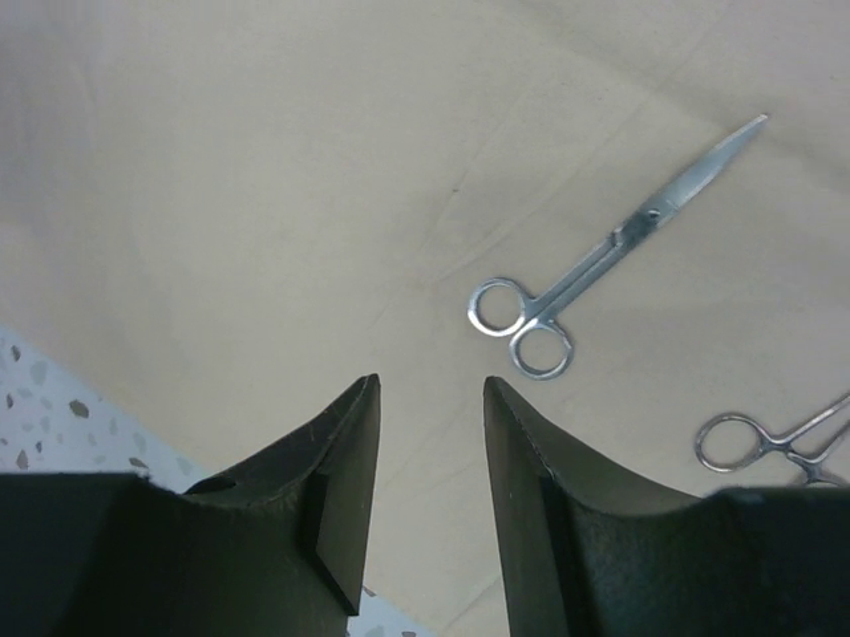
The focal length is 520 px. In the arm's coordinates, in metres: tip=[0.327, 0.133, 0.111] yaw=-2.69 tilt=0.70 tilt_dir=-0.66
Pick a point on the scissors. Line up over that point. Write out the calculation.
Scissors: at (538, 312)
Where the gripper would land: (507, 313)
Gap right in the picture ≈ 0.014 m
Gap up in the picture ≈ 0.002 m
Picture right, in the arm's axes = (cos(yaw), sin(yaw)) = (cos(-2.69), sin(-2.69)) = (-0.900, -0.436)
Picture up, in the arm's axes = (-sin(yaw), cos(yaw)) = (0.436, -0.900)
Move = gap right · picture right + gap up · picture up = 0.014 · (-0.900, -0.436) + 0.002 · (0.436, -0.900) = (-0.012, -0.008) m
New position = tip + move = (0.327, 0.133) + (-0.012, -0.008) = (0.315, 0.125) m
Distance to move = √((-0.012)² + (-0.008)²) = 0.014 m
Lined up before moving (within 0.02 m)? 0.014 < 0.02, so yes
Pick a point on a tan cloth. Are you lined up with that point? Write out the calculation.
Tan cloth: at (260, 198)
Where the gripper would land: (507, 313)
Gap right in the picture ≈ -0.127 m
Gap up in the picture ≈ 0.049 m
Picture right, in the arm's axes = (cos(yaw), sin(yaw)) = (cos(-2.69), sin(-2.69)) = (-0.900, -0.436)
Picture up, in the arm's axes = (-sin(yaw), cos(yaw)) = (0.436, -0.900)
Move = gap right · picture right + gap up · picture up = -0.127 · (-0.900, -0.436) + 0.049 · (0.436, -0.900) = (0.136, 0.011) m
New position = tip + move = (0.327, 0.133) + (0.136, 0.011) = (0.463, 0.144) m
Distance to move = √(0.136² + 0.011²) = 0.136 m
Lined up (within 0.02 m)? 0.136 ≥ 0.02, so no
